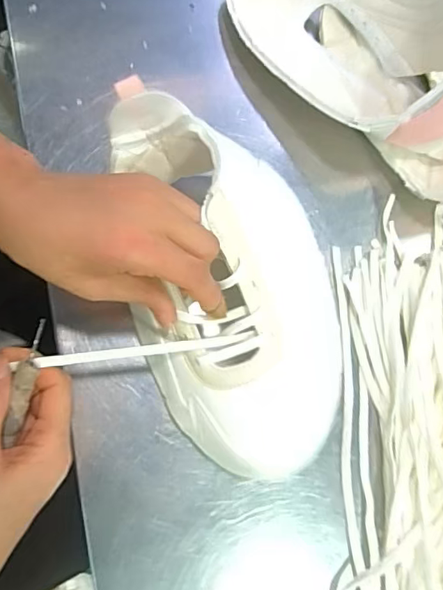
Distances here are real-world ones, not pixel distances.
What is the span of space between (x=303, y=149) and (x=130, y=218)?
22.5 cm

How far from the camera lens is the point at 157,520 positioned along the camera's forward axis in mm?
368

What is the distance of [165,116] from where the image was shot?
0.319 metres

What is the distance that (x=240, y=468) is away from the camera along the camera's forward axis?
342 mm

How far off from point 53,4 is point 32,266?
0.947 ft

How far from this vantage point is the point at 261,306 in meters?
0.320

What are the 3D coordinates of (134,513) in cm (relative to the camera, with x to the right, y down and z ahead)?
(-5.9, 14.3, 36.7)

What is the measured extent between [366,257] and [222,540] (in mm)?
226

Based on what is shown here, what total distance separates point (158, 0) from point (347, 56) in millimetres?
181

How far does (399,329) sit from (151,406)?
0.635 feet

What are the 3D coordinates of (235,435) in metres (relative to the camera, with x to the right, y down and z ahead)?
(0.008, 0.085, 0.337)

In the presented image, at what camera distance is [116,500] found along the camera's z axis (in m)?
0.367

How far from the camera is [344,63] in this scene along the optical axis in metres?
0.430

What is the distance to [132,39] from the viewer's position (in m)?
0.409

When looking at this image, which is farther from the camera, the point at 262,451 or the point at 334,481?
the point at 334,481

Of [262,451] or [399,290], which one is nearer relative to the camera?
[262,451]

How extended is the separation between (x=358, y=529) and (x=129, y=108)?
31.9 cm

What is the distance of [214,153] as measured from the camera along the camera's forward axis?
1.027 feet

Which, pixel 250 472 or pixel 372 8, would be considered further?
pixel 372 8

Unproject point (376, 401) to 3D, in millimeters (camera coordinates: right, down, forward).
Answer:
(112, 73, 389)

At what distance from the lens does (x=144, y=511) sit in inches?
14.48
